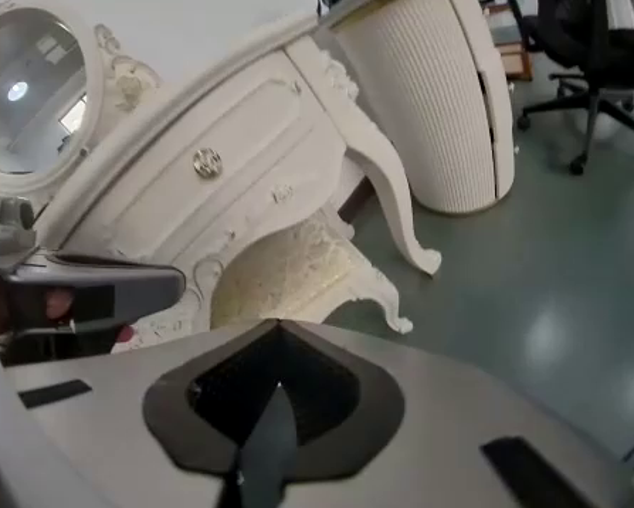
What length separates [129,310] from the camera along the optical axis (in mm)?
98

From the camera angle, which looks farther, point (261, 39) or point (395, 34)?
point (395, 34)

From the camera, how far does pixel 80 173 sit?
13.2 centimetres

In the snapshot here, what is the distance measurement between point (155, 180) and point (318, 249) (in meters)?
0.29

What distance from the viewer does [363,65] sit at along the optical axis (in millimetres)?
434

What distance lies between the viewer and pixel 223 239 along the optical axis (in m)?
0.26

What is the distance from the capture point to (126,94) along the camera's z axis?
318 mm

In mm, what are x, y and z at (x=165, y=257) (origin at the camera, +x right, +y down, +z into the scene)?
(-184, 10, 225)

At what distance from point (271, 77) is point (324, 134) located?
0.368 ft

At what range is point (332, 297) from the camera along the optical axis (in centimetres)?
36.4

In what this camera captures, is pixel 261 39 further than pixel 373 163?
No

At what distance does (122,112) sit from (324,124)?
525 mm

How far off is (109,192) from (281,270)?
1.002 ft

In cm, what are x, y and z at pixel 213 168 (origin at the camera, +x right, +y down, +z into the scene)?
(-11.6, -9.6, 21.0)

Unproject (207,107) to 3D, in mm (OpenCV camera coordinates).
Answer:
(-117, -162, 183)

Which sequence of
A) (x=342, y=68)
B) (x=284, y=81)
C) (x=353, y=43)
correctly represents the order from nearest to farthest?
(x=284, y=81)
(x=342, y=68)
(x=353, y=43)

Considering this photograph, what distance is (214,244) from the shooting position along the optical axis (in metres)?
0.25

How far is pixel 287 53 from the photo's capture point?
220mm

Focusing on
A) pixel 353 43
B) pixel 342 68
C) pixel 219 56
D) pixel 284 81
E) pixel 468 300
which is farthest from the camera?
pixel 468 300

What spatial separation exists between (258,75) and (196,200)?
0.18 m

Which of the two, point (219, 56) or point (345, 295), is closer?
point (219, 56)

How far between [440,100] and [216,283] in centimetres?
62.0

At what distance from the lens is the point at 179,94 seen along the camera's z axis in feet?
0.51
